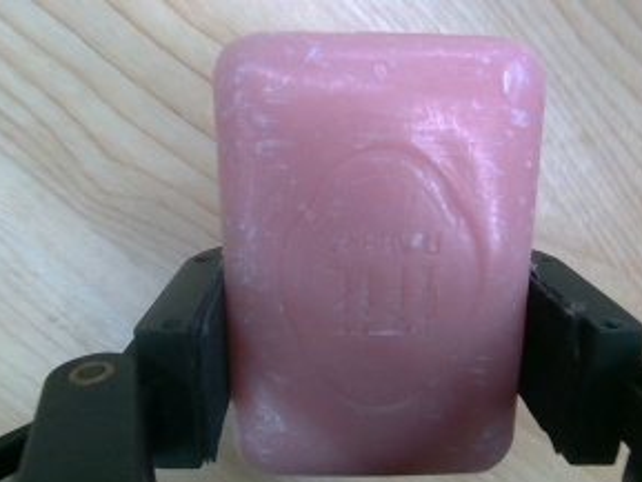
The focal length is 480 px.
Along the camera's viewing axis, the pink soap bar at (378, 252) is 7.2 cm out.
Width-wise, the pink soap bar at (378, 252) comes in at 4.7 cm.
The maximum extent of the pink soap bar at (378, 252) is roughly 6.9 cm.
